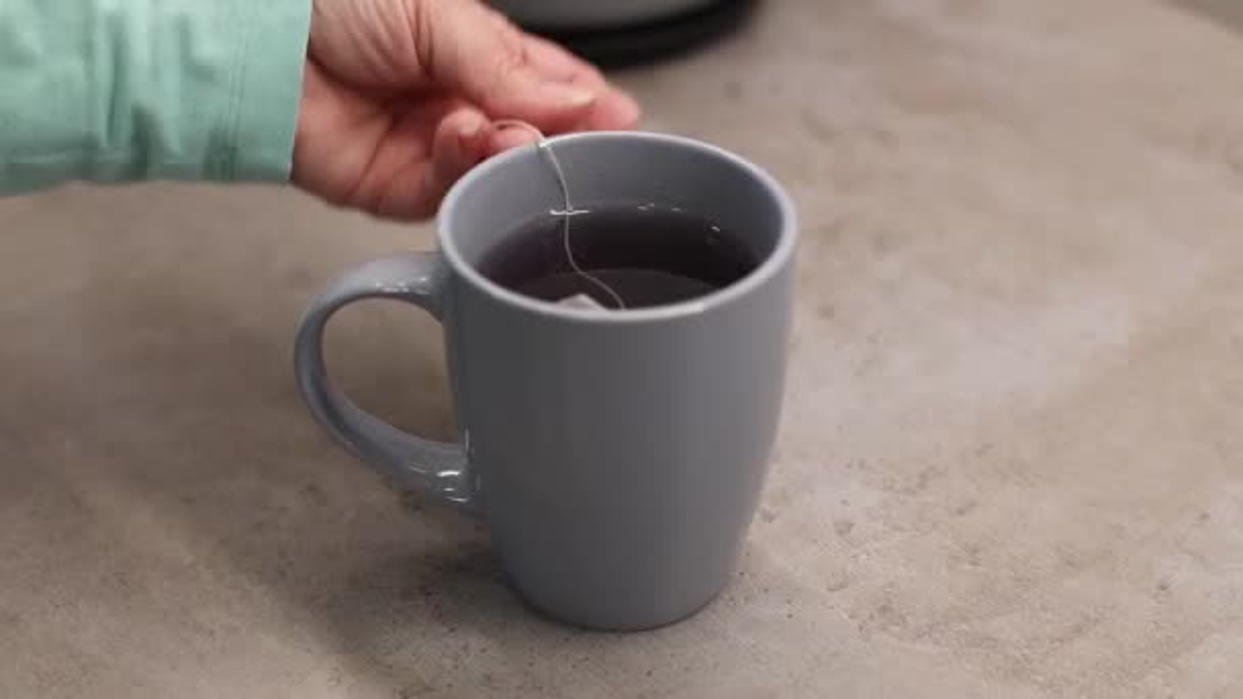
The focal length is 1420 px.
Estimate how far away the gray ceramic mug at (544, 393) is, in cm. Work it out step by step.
Opposite edges: (295, 371), (787, 371)
True size ≈ 15.2 cm
Size in pixels = 787 - 295 = 492 px
Depth = focal length · true size / size in pixels = 1420 · 15.2 / 492 = 43.9 cm
